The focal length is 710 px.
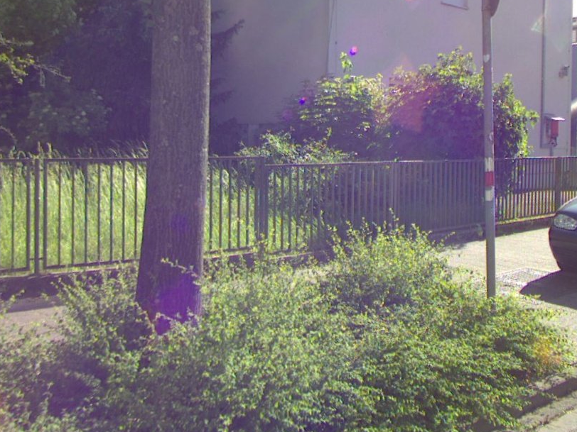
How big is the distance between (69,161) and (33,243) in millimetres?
10427

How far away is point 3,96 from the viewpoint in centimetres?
1244

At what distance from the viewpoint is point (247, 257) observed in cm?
781

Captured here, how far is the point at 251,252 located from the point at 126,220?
155 cm

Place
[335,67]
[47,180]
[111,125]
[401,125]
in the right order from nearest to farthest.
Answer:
[47,180] < [401,125] < [111,125] < [335,67]

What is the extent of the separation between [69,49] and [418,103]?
8.03m

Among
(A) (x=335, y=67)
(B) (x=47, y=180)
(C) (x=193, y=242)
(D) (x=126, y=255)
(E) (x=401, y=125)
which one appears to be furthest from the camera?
(A) (x=335, y=67)

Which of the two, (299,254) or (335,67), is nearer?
(299,254)

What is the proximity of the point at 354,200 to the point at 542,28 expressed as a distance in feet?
53.7

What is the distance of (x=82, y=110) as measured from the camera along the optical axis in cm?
1264

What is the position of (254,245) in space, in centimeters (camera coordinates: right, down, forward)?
(-40, 32, 799)

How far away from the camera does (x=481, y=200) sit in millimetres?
11425

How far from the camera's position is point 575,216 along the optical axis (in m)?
8.27

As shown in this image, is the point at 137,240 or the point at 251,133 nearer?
the point at 137,240

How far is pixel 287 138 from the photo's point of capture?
12033mm

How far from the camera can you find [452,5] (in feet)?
62.8

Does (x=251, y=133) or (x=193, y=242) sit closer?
(x=193, y=242)

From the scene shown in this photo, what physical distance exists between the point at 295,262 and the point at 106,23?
7.86 metres

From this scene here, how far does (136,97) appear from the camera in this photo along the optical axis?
13768 mm

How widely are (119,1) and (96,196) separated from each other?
5.91 metres

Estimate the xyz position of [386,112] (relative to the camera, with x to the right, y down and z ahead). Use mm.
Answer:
(1716, -1777, 12545)

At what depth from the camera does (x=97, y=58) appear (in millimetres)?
13613

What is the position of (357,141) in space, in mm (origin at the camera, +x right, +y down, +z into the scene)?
(1301, -1377, 13498)
